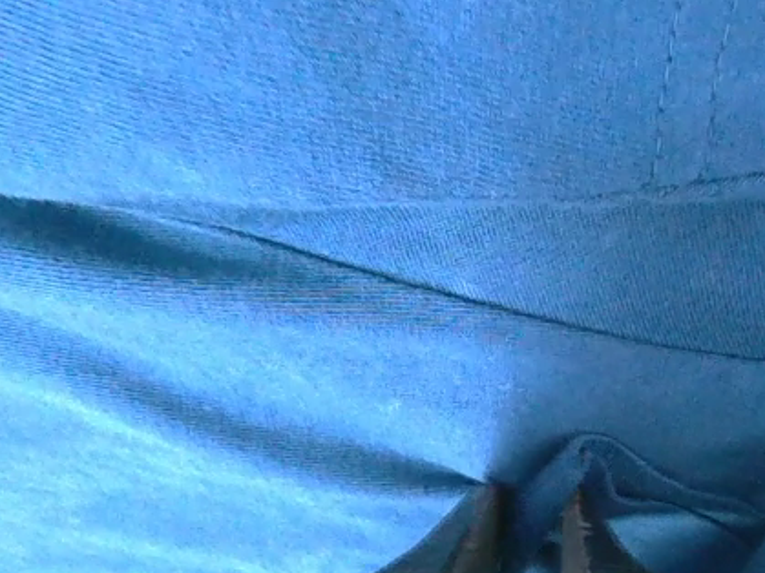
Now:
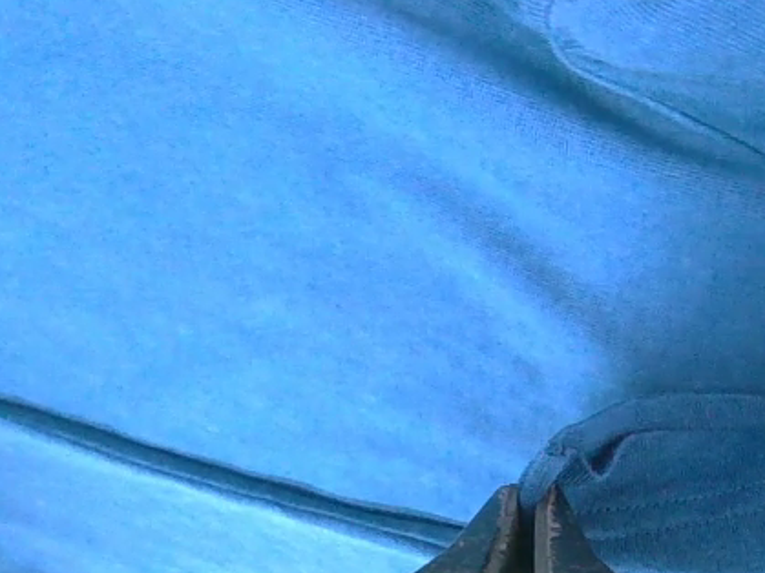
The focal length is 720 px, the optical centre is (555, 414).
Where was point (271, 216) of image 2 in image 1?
out of view
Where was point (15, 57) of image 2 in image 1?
out of view
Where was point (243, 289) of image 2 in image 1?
out of view
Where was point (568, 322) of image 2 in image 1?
[199, 433]
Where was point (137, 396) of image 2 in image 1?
out of view
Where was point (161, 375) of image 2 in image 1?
out of view
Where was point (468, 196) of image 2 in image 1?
[26, 325]
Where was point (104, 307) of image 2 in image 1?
out of view
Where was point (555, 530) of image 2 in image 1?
on the gripper
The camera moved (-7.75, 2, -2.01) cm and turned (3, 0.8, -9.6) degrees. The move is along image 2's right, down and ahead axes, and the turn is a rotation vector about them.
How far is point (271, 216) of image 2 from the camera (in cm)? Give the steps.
Same point in image 1: out of view, so can't triangulate
Estimated depth ≈ 17.0 cm
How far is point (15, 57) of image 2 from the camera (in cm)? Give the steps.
Same point in image 1: out of view, so can't triangulate
Estimated depth ≈ 16.0 cm
